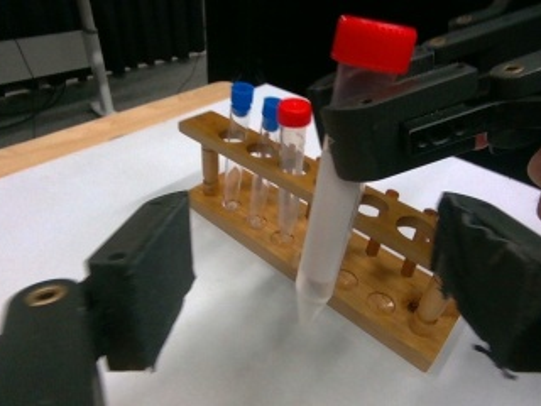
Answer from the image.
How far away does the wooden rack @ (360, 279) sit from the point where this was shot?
26.9 cm
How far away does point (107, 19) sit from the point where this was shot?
201.9 cm
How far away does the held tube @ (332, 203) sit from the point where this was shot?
11.6 cm
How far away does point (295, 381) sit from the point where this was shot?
22.2 cm
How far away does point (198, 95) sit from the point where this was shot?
59.7 cm
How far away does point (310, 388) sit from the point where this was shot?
21.9 cm
